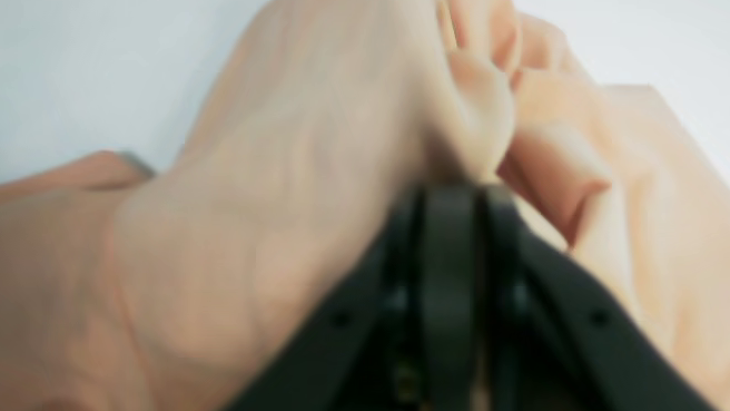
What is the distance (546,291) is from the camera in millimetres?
86

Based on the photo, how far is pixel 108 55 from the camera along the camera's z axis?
13.70 inches

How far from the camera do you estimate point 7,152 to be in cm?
32.0

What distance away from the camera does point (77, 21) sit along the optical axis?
0.357 meters

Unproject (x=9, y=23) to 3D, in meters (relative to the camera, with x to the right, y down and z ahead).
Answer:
(-0.176, -0.090, 0.353)

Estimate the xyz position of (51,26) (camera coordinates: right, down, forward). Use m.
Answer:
(-0.157, -0.090, 0.354)

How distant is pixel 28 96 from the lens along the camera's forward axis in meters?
0.334

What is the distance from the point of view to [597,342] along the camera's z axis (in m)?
0.074

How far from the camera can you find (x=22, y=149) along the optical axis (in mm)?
321

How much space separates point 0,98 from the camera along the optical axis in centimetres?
33.2

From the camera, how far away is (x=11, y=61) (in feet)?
1.123
